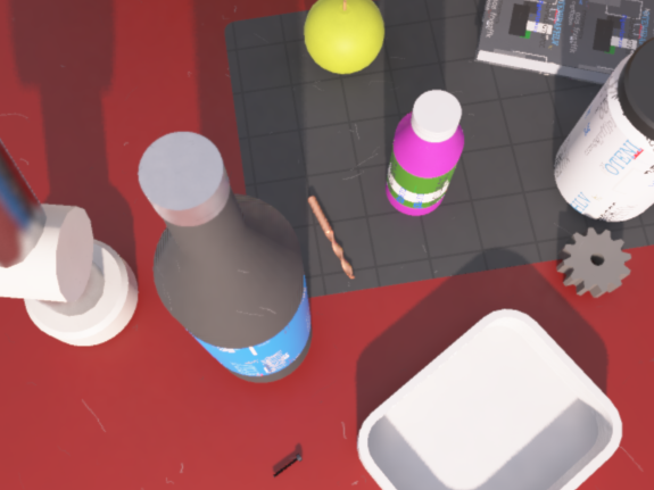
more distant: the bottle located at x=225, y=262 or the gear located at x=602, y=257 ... gear
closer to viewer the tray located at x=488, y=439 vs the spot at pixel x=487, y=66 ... tray located at x=488, y=439
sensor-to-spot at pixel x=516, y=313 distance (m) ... 0.507
